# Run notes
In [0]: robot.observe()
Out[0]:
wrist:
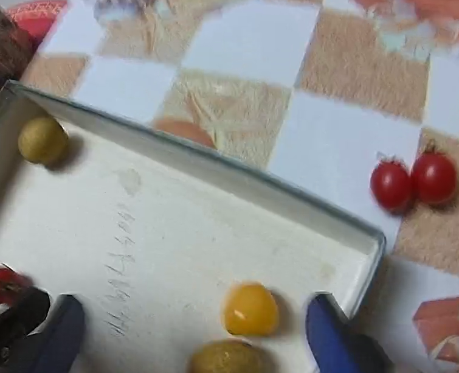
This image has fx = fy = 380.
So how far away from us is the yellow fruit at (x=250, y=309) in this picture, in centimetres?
13.1 centimeters
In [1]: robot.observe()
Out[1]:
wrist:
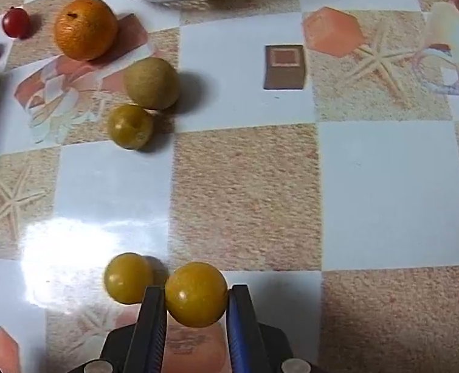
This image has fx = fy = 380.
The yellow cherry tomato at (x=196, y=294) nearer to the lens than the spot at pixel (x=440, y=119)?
yes
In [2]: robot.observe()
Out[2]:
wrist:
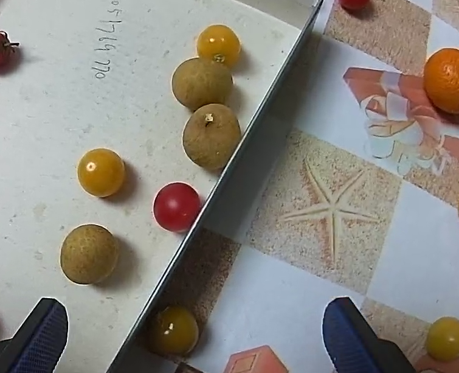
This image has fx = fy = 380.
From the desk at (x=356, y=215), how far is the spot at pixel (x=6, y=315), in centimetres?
18.0 centimeters
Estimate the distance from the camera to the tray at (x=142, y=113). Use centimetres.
17.8 centimeters
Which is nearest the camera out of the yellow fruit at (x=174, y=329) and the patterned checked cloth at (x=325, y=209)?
the yellow fruit
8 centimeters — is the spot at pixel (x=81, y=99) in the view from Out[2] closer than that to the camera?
no
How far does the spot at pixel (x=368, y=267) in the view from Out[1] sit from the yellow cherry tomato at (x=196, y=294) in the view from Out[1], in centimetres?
7.4 centimeters
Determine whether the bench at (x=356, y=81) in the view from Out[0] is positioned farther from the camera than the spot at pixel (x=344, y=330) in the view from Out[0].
yes
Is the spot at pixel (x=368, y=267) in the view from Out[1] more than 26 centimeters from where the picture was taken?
no
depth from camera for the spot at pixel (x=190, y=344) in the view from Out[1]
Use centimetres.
14.8 centimeters
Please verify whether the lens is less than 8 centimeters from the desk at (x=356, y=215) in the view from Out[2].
no
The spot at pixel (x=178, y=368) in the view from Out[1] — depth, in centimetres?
14.6 centimeters
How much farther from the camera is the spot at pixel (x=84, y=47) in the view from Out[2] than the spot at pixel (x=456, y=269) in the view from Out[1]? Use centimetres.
5.2 centimeters
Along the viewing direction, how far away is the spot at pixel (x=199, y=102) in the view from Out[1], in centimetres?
17.6 centimeters
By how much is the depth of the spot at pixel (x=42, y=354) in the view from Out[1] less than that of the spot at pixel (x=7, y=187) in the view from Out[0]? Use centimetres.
3.9 centimeters
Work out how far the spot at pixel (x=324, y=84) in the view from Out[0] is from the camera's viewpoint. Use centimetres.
17.8 centimeters
